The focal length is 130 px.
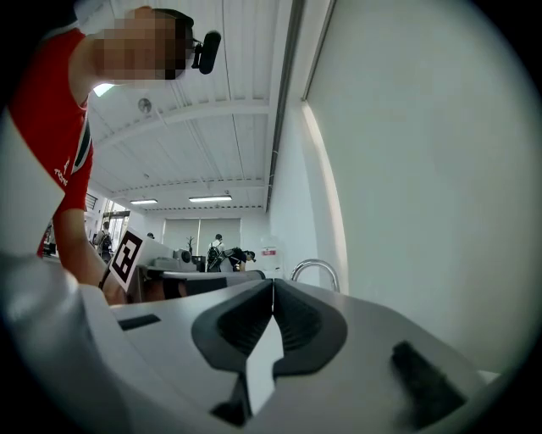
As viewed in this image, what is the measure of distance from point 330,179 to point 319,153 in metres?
0.23

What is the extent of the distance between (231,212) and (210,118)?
356.6 cm

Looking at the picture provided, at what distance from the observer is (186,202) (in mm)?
4007

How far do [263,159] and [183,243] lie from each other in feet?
14.04

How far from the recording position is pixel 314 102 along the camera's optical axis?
85.8cm

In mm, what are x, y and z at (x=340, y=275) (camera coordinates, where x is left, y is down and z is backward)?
(-372, 317, -613)

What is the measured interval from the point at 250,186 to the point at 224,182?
2.176 feet

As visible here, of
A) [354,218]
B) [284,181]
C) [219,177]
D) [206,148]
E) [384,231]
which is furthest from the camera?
[219,177]

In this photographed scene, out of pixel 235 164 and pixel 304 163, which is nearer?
pixel 304 163

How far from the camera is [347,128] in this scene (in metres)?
0.54

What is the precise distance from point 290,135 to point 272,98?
1.761 feet

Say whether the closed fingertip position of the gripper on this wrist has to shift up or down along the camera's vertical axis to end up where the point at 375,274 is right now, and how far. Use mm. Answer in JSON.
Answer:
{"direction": "down", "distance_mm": 178}

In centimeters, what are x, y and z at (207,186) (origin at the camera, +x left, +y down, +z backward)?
(161.8, -76.3, -300.8)

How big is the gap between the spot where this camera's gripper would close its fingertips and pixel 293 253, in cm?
106.9

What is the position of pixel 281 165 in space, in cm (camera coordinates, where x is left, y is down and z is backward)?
(-14.0, -71.9, -171.8)

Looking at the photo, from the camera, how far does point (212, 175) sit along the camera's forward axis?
282.3cm

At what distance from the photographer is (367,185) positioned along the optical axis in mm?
464

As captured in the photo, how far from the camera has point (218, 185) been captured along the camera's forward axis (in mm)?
3068

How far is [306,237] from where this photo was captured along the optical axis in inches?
31.31

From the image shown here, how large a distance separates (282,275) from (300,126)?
1.62 m

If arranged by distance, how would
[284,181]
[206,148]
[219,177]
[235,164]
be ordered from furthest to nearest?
[219,177]
[235,164]
[206,148]
[284,181]

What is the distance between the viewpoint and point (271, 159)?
2220mm

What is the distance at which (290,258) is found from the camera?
48.85 inches

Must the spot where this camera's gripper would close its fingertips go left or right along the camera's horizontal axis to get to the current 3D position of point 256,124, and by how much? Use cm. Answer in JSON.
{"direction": "left", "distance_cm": 22.6}

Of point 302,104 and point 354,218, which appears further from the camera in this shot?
point 302,104

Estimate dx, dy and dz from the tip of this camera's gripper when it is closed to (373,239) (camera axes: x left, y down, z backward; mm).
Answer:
(-422, 39, -328)

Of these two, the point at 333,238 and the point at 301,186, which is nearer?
the point at 333,238
